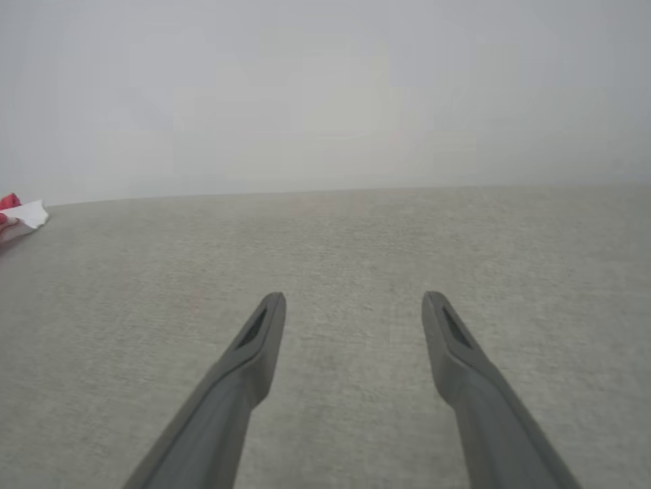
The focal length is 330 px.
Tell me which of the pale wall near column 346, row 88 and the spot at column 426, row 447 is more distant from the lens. The pale wall near column 346, row 88
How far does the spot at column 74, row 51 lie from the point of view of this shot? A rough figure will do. About 18 inches
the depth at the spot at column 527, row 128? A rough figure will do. About 14 inches
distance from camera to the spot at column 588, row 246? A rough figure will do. About 7 inches
